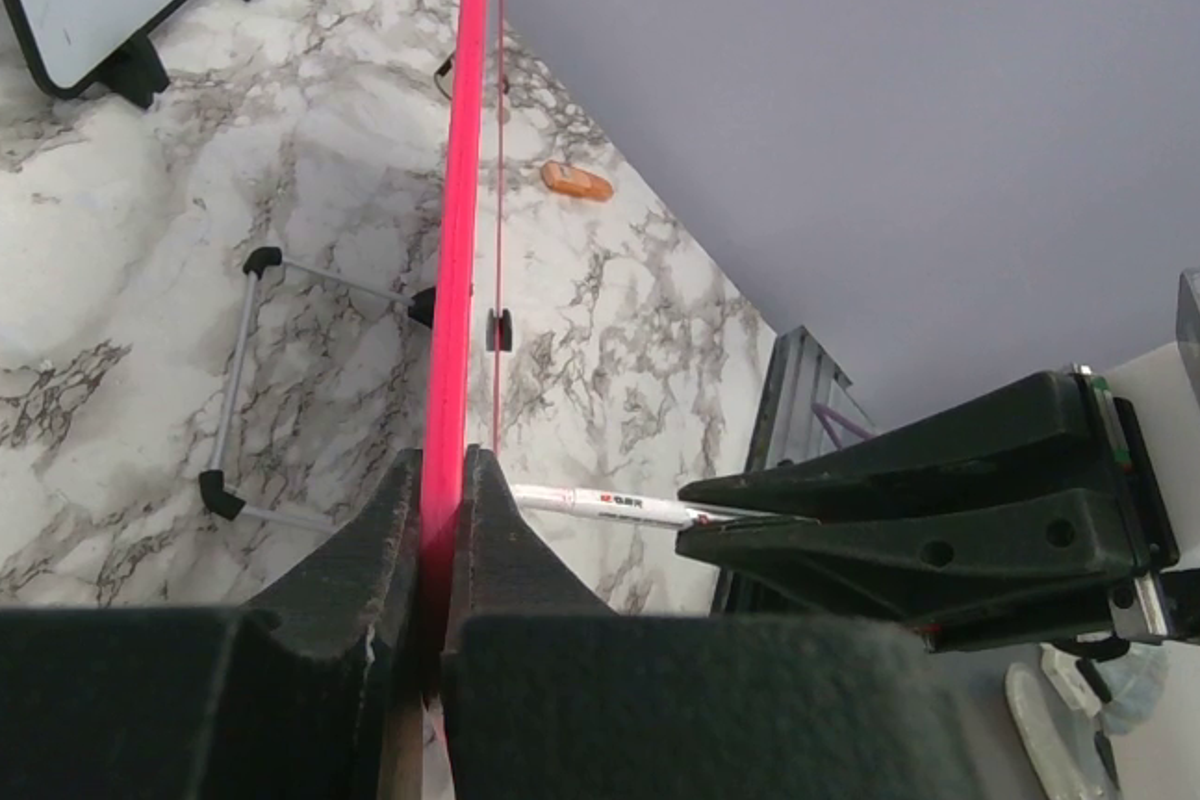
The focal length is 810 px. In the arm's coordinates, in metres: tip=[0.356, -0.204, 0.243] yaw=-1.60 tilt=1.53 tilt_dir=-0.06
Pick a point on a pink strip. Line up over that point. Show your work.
Pink strip: at (442, 485)
Where the gripper would land: (98, 717)
Offset right in the image ≈ -0.016 m (measured in the arm's xy plane; from this camera angle, the point appears right of the landing spot)
Offset up in the image ≈ -0.018 m (measured in the arm's xy plane; from this camera angle, the point appears above the landing spot)
Image right, in the arm's axes = (cos(yaw), sin(yaw)) = (cos(-1.60), sin(-1.60)) = (-0.029, -1.000)
Image up, in the arm's axes = (-sin(yaw), cos(yaw)) = (1.000, -0.029)
Move = offset right × image right + offset up × image up = -0.016 × (-0.029, -1.000) + (-0.018) × (1.000, -0.029) = (-0.018, 0.017) m
New position = tip + move = (0.356, -0.204) + (-0.018, 0.017) = (0.338, -0.187) m
Distance to move = √((-0.018)² + 0.017²) = 0.025 m
Lined up to begin with (within 0.02 m)? 0.025 ≥ 0.02, so no
